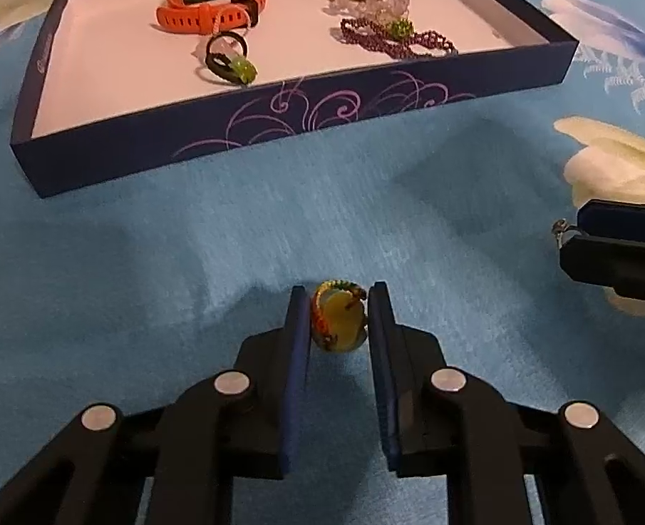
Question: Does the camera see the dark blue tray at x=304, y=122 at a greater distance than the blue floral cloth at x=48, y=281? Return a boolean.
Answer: True

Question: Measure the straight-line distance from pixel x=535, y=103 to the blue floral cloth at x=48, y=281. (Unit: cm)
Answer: 25.2

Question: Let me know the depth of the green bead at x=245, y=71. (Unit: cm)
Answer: 19.7

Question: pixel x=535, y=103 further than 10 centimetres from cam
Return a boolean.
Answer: True

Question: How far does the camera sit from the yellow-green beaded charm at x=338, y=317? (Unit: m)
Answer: 0.127

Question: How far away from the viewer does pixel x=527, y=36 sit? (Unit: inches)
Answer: 9.2

